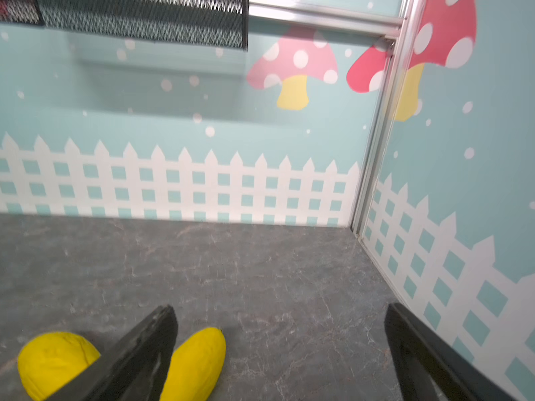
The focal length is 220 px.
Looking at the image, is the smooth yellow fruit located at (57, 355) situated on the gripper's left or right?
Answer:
Easy: left.
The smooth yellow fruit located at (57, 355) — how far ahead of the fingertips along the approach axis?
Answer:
Something like 0.07 m.
